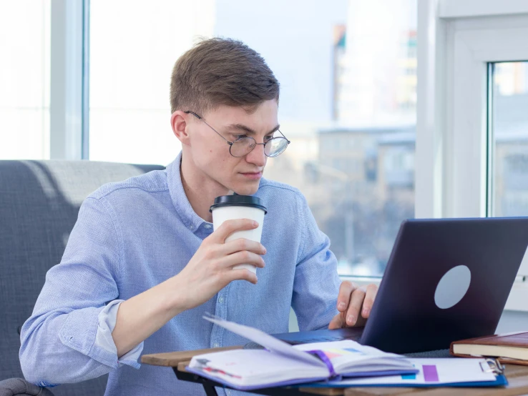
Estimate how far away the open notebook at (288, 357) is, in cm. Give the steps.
Edge pixels: (213, 324), (407, 359)
Physical span ≈ 31.0 cm
Apparent span = √((407 − 213)² + (359 − 324)²) = 197 px
Focal length ≈ 1240 px
Depth = focal length × physical span / apparent span = 1240 × 31.0 / 197 = 195.1 cm
